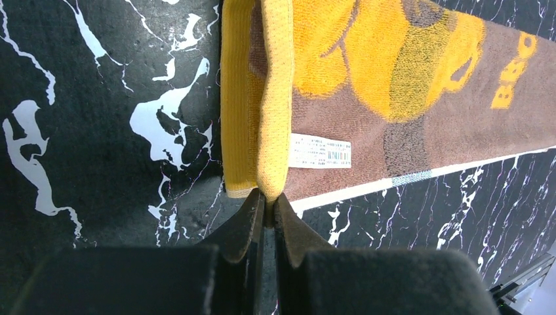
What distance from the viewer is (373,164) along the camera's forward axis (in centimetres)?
20.9

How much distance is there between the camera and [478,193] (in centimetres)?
35.5

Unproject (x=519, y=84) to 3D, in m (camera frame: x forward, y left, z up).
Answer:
(0.295, -0.260, 0.080)

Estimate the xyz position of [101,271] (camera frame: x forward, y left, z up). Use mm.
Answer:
(32, 19, -13)

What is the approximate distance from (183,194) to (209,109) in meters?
0.05

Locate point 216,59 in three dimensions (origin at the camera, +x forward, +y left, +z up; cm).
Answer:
(14.1, 2.8, 5.0)

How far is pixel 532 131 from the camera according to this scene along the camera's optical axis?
1.122 ft

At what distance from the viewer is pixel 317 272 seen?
3.3cm

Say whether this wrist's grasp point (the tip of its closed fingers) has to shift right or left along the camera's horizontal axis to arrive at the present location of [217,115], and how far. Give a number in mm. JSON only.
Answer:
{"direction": "left", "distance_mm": 28}

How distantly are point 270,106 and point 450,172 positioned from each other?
26.0cm

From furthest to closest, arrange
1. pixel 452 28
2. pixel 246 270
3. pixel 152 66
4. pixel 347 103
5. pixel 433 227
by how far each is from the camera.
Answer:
pixel 433 227 → pixel 452 28 → pixel 347 103 → pixel 152 66 → pixel 246 270

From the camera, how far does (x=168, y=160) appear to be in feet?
0.48

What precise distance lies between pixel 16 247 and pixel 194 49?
0.12 metres

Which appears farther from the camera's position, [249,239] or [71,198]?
[71,198]

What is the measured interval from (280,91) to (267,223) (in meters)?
0.06

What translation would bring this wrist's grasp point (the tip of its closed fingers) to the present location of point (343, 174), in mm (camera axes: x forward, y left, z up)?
(44, -50, 9)

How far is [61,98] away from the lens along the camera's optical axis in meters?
0.12

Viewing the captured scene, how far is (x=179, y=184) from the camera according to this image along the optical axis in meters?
0.15

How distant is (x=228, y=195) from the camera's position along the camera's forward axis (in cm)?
17.1

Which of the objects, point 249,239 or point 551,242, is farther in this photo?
point 551,242

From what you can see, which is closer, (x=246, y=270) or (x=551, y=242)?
(x=246, y=270)

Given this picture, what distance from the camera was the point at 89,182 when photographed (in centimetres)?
13.2

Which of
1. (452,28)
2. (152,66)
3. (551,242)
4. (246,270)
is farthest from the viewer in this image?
(551,242)

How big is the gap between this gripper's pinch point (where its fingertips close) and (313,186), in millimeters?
40

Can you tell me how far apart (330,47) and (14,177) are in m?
0.17

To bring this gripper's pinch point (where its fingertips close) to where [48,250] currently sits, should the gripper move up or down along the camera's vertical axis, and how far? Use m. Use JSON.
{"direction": "down", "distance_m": 0.024}

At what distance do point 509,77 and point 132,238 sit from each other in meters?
0.36
